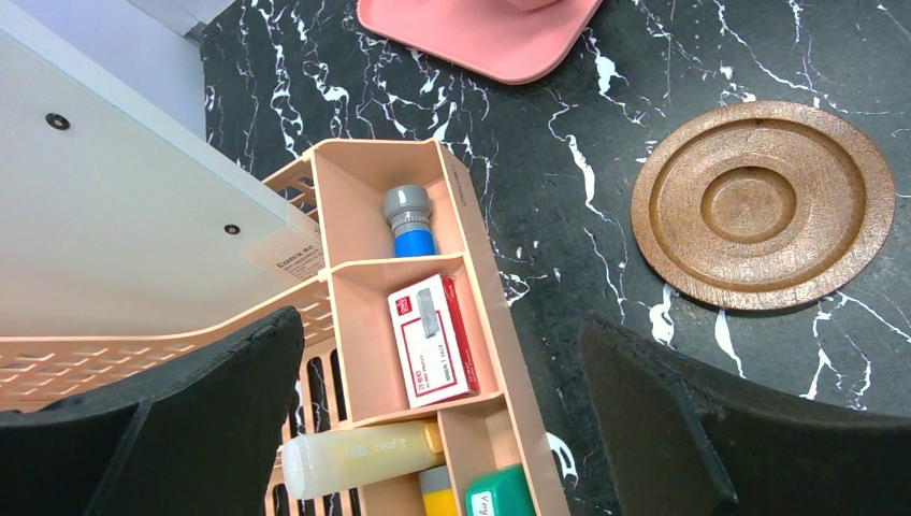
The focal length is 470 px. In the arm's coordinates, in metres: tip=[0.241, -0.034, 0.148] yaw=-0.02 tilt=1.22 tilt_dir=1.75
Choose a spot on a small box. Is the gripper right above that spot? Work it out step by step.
Small box: pixel (431, 339)
Going straight down, the gripper lands at: (556, 354)
Offset right in the picture ≈ -0.059 m
Offset up in the picture ≈ 0.007 m
Picture right, in the arm's axes = (cos(yaw), sin(yaw)) = (cos(-0.02), sin(-0.02)) = (1.000, -0.020)
Picture up, in the arm's axes = (-sin(yaw), cos(yaw)) = (0.020, 1.000)
Move = offset right * picture right + offset up * picture up = -0.059 * (1.000, -0.020) + 0.007 * (0.020, 1.000) = (-0.059, 0.008) m
Goal = tip + move = (0.241, -0.034) + (-0.059, 0.008) = (0.182, -0.026) m
Distance to move = sqrt((-0.059)^2 + 0.008^2) = 0.060 m
Lined up (within 0.02 m)? 0.060 >= 0.02, so no
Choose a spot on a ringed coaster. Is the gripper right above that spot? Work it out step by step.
Ringed coaster: pixel (764, 192)
Going straight down, the gripper lands at: (556, 354)
Offset right in the picture ≈ 0.113 m
Offset up in the picture ≈ 0.073 m
Picture right, in the arm's axes = (cos(yaw), sin(yaw)) = (cos(-0.02), sin(-0.02)) = (1.000, -0.020)
Picture up, in the arm's axes = (-sin(yaw), cos(yaw)) = (0.020, 1.000)
Move = offset right * picture right + offset up * picture up = 0.113 * (1.000, -0.020) + 0.073 * (0.020, 1.000) = (0.114, 0.071) m
Goal = tip + move = (0.241, -0.034) + (0.114, 0.071) = (0.355, 0.037) m
Distance to move = sqrt(0.114^2 + 0.071^2) = 0.134 m
Lined up (within 0.02 m)? 0.134 >= 0.02, so no
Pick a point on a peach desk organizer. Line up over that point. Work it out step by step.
Peach desk organizer: pixel (52, 366)
Going straight down, the gripper lands at: (556, 354)
Offset right in the picture ≈ -0.256 m
Offset up in the picture ≈ -0.009 m
Picture right, in the arm's axes = (cos(yaw), sin(yaw)) = (cos(-0.02), sin(-0.02)) = (1.000, -0.020)
Picture up, in the arm's axes = (-sin(yaw), cos(yaw)) = (0.020, 1.000)
Move = offset right * picture right + offset up * picture up = -0.256 * (1.000, -0.020) + (-0.009) * (0.020, 1.000) = (-0.256, -0.004) m
Goal = tip + move = (0.241, -0.034) + (-0.256, -0.004) = (-0.015, -0.038) m
Distance to move = sqrt((-0.256)^2 + (-0.004)^2) = 0.256 m
Lined up before moving (within 0.02 m)? 0.256 >= 0.02, so no
